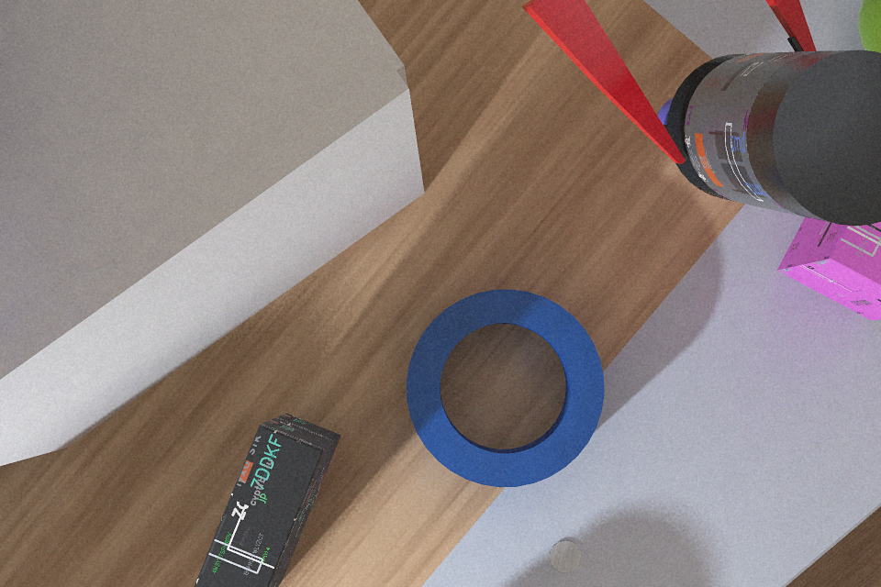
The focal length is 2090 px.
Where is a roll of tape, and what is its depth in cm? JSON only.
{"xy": [566, 425], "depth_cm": 121.2}
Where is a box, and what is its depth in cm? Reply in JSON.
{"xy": [269, 504], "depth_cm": 107.6}
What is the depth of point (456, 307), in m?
1.214
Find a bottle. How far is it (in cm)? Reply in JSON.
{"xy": [785, 132], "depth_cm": 89.8}
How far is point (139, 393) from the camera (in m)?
1.246
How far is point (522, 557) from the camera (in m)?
1.259
